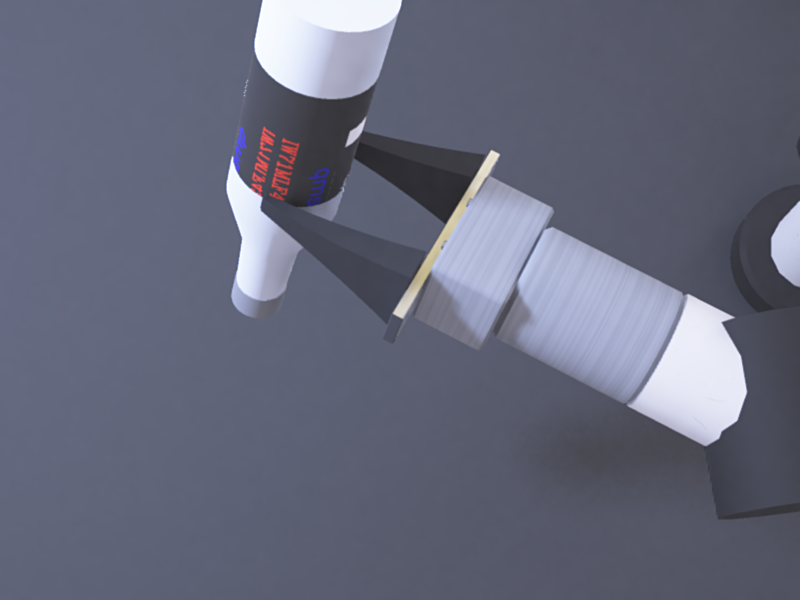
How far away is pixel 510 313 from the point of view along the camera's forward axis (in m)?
0.597

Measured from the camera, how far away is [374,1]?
54.5cm

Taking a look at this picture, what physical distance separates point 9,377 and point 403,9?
1.426 feet

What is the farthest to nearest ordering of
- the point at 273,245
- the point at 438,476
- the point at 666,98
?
1. the point at 666,98
2. the point at 438,476
3. the point at 273,245

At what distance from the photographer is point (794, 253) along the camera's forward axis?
2.925 ft

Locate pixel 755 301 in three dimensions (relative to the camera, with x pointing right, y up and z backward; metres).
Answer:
(0.272, -0.001, -0.943)

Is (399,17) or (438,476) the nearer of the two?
(438,476)

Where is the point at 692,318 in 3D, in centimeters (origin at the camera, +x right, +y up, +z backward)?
(14.1, -0.9, -59.2)

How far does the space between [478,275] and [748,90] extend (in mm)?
511

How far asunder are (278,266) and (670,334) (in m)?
0.217

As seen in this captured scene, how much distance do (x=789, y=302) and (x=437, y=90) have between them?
324 mm

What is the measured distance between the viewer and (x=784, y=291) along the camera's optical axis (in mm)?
926

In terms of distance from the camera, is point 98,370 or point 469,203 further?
point 98,370

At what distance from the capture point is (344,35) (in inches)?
20.85

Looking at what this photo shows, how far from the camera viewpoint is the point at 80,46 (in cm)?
101.7

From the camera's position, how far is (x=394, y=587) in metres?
0.905

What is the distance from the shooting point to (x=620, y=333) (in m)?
0.588
